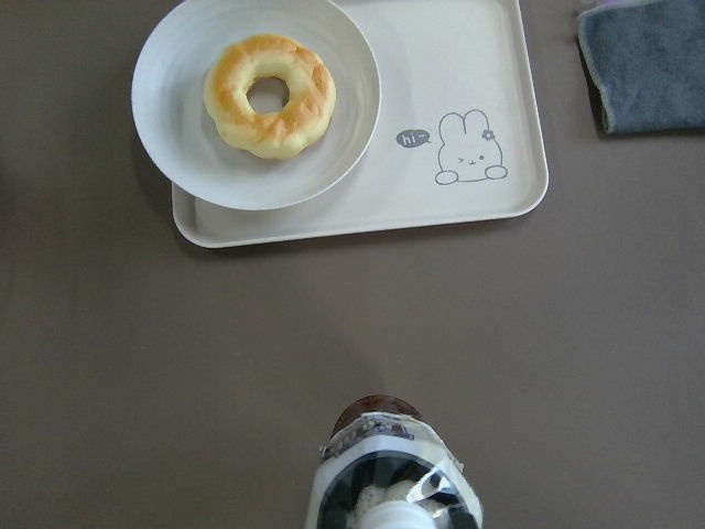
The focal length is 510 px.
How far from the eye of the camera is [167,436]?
39.8cm

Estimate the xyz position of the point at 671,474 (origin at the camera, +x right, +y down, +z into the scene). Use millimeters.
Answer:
(240, 160, 383)

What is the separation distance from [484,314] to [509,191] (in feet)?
0.344

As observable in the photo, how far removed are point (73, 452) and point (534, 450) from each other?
35.8 cm

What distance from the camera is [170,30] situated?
0.420 metres

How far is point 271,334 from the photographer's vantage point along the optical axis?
409 mm

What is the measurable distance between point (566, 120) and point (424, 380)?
0.821 ft

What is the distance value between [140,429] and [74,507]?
0.248 feet

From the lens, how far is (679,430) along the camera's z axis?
38.8 centimetres

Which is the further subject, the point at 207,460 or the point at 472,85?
the point at 472,85

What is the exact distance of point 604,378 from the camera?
1.300 ft

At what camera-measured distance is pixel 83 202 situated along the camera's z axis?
433 mm

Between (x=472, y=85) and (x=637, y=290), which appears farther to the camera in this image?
(x=472, y=85)

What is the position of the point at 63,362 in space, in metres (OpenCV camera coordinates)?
(-0.234, 0.080, 0.410)

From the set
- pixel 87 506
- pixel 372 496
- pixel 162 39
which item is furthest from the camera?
pixel 162 39

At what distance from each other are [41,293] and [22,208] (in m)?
0.077

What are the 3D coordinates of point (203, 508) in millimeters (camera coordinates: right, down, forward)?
(-115, 187, 388)

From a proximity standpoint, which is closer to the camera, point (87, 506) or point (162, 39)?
point (87, 506)

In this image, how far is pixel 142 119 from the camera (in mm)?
405

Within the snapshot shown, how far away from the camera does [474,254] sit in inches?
16.37

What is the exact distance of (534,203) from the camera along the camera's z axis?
0.410 meters

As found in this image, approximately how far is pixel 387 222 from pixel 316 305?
9.0 centimetres

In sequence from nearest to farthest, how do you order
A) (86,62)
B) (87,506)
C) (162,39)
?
(87,506) < (162,39) < (86,62)
